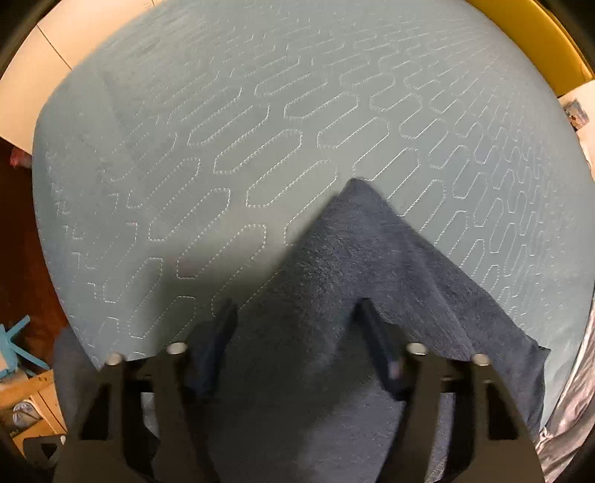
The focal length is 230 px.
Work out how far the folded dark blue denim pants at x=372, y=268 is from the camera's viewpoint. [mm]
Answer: About 136 millimetres.
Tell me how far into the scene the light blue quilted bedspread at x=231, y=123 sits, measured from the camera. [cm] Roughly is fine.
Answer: Its depth is about 15 centimetres.
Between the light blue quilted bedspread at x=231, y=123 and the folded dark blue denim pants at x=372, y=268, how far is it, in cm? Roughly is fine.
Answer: About 15 centimetres, straight-line.
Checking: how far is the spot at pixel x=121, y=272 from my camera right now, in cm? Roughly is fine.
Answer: Its depth is about 13 centimetres.
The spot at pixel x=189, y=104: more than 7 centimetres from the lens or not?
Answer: Yep.
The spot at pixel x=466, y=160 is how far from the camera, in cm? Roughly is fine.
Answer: Estimated at 17 centimetres.
